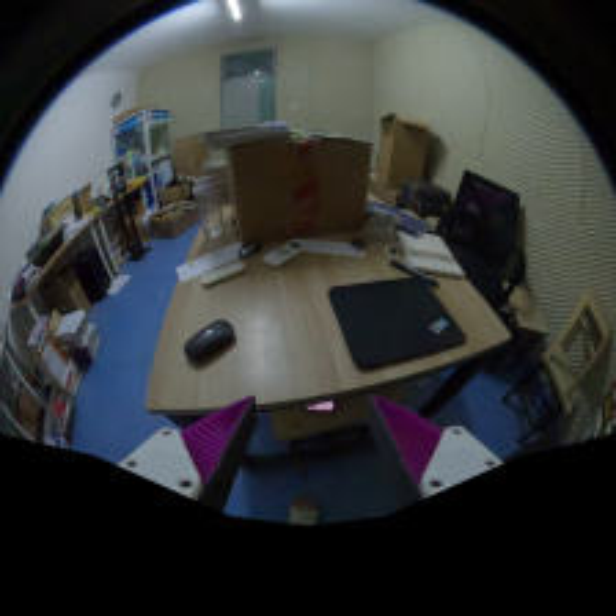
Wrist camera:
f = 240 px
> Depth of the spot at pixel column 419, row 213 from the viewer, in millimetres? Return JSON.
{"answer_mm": 1761}
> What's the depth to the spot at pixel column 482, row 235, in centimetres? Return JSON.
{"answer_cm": 117.0}
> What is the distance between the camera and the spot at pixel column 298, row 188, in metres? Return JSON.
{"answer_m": 0.614}
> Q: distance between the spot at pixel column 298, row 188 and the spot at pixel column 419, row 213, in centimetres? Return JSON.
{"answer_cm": 156.5}
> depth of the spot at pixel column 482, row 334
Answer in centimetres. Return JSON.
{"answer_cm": 43.7}
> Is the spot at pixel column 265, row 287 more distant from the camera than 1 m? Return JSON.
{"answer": false}
